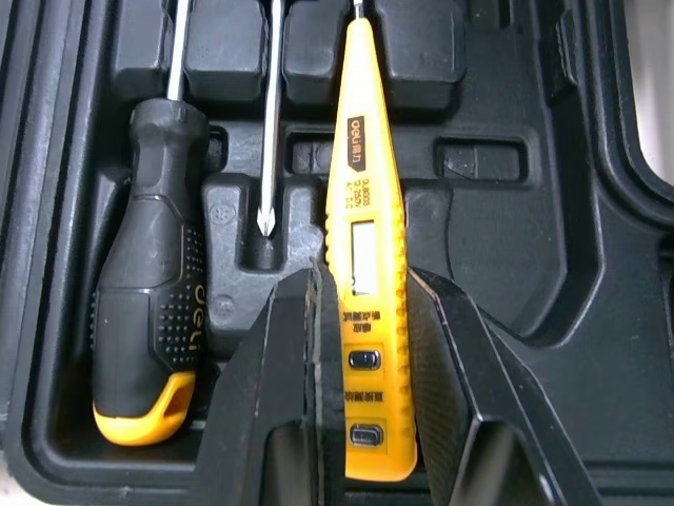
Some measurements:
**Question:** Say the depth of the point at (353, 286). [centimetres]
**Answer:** 9.3 centimetres

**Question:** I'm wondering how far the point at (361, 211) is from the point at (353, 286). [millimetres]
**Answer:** 17 millimetres

